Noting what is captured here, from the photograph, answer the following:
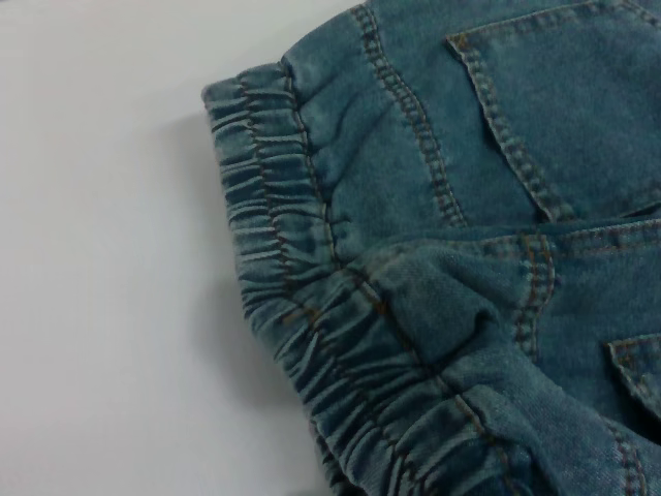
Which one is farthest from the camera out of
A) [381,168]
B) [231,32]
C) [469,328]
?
[231,32]

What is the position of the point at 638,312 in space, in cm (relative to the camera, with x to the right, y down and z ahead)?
(13.3, 2.6, 26.8)

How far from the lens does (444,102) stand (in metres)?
0.304

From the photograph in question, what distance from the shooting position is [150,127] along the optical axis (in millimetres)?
310

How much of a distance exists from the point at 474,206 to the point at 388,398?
0.334 ft

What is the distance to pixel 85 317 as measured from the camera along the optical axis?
0.874 feet

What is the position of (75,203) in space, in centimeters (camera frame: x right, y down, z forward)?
(-11.4, -2.2, 29.1)

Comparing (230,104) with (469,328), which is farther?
(230,104)

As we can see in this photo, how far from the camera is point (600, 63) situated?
322 millimetres

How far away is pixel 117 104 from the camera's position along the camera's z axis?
0.316 meters

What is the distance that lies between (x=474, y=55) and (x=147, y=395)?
0.221 meters

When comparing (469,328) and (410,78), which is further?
(410,78)

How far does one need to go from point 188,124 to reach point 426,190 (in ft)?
0.397

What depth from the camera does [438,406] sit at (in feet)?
0.730

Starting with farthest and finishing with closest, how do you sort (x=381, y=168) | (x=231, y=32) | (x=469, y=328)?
(x=231, y=32) > (x=381, y=168) > (x=469, y=328)

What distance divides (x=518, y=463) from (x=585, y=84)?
0.654 feet

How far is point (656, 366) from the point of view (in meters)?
0.258

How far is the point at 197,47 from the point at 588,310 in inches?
9.10

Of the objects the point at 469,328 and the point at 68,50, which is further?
the point at 68,50

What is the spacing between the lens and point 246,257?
0.272 m

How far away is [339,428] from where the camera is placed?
0.232 meters

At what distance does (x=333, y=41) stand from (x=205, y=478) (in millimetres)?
208

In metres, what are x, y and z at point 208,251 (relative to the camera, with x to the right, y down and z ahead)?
(-0.051, 0.000, 0.280)
